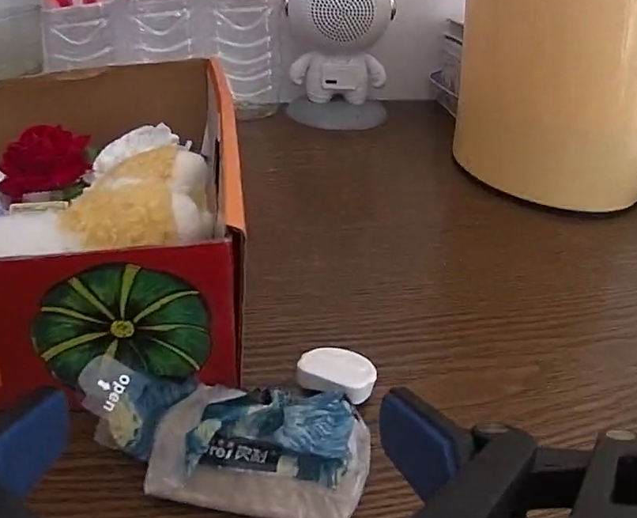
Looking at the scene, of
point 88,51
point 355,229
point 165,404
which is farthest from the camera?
point 88,51

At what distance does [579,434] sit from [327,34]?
33.1 centimetres

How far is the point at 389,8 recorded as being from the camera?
420mm

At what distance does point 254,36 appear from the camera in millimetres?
423

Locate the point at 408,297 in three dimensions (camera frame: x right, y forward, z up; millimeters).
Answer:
(42, 267, -18)

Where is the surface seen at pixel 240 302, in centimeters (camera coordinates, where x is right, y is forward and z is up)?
(-2.4, 18.5, -1.4)

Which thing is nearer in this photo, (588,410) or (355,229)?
(588,410)

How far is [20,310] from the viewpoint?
0.542ft

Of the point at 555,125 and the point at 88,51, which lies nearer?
the point at 555,125

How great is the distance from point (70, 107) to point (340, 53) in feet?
0.678

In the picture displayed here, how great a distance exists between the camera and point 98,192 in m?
0.216

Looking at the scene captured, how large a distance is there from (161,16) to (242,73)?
77 mm

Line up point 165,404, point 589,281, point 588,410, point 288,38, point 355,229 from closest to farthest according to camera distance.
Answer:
1. point 165,404
2. point 588,410
3. point 589,281
4. point 355,229
5. point 288,38

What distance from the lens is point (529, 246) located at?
0.310m

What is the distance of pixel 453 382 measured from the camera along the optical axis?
221 mm

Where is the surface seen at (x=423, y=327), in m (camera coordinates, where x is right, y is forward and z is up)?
(0.045, 0.250, -0.029)

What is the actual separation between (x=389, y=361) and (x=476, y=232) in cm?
11.9

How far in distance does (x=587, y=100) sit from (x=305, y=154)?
0.630ft

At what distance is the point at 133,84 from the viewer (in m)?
0.348

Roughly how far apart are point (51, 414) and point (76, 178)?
0.758 ft

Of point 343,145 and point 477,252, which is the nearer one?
point 477,252

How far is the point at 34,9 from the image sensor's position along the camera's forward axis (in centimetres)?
38.1

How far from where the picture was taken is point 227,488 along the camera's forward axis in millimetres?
165
